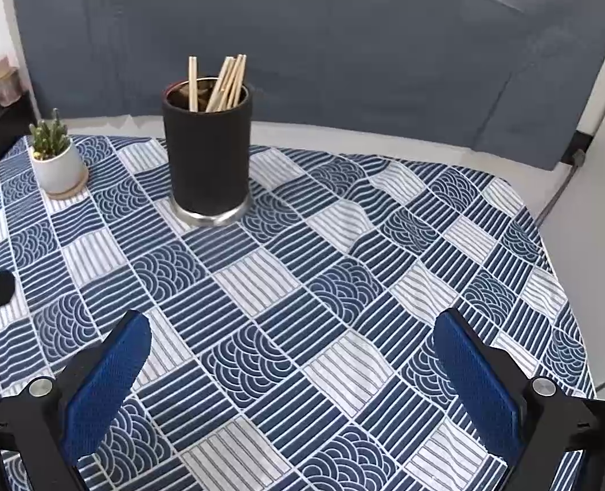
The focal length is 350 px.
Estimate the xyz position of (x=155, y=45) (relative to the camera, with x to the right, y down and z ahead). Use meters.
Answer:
(-0.244, -0.331, 0.483)

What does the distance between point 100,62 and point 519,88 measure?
78.0 cm

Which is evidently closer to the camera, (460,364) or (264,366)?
(460,364)

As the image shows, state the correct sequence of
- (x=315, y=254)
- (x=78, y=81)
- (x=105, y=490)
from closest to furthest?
(x=105, y=490) → (x=315, y=254) → (x=78, y=81)

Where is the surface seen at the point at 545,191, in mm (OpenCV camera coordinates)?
(600, -119, 713)

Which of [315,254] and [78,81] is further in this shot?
[78,81]

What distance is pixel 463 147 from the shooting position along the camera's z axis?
2.091ft

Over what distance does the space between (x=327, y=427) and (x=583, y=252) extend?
27.90 inches

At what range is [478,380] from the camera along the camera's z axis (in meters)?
0.084

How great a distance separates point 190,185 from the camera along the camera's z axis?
40.8 cm

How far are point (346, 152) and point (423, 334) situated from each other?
39.4 centimetres

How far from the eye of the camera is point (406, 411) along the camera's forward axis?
0.324 meters

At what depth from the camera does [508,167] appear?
667mm

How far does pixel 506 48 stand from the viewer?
0.467m

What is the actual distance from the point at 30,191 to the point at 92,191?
4.89 inches

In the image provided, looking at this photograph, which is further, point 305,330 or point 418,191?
point 418,191

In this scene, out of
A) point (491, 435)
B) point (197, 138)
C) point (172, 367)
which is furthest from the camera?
point (197, 138)

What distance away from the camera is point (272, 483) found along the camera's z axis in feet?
0.867

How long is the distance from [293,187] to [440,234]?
22.7 centimetres

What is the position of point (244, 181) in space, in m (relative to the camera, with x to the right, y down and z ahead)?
(-0.074, -0.082, 0.442)

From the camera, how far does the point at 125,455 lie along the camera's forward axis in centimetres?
25.5

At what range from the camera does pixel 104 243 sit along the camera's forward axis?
1.327 feet

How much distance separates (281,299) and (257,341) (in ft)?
0.194
